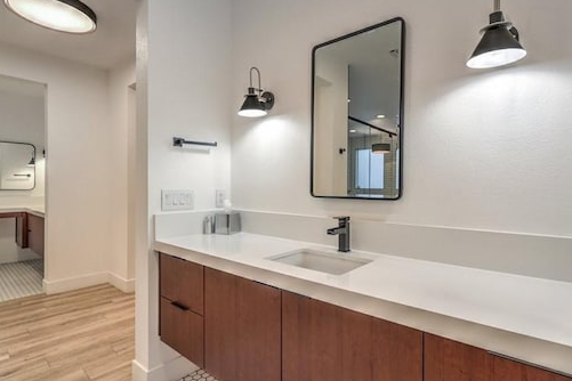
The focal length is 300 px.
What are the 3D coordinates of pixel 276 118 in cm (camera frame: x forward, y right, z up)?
(196, -5, 46)

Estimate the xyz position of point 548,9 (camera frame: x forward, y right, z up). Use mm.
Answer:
(1065, 948, 651)

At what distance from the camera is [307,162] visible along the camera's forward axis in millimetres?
1790

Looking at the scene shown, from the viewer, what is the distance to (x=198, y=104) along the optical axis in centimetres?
202

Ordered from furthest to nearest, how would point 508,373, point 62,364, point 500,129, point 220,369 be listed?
point 62,364
point 220,369
point 500,129
point 508,373

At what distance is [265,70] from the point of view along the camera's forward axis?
202 centimetres

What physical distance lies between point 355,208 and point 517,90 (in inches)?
33.0

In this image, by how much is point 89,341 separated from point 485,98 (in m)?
2.97

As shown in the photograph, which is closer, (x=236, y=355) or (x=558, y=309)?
(x=558, y=309)

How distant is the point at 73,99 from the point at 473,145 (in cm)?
396

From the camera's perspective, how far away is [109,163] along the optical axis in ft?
12.3

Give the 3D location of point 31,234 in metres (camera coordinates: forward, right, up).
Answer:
(4.24, -3.42, -0.60)

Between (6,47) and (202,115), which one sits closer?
(202,115)

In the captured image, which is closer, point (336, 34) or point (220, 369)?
point (220, 369)

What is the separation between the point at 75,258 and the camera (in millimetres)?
3541

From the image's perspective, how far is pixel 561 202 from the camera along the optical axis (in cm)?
103

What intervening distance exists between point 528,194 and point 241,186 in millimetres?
1608

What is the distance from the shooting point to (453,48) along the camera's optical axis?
49.9 inches

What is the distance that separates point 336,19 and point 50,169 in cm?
331

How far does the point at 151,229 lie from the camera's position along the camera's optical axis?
1802 mm

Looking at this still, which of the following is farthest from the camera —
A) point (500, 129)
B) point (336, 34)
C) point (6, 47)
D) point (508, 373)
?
point (6, 47)

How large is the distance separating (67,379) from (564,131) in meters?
2.81

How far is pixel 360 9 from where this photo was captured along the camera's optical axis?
5.18 feet
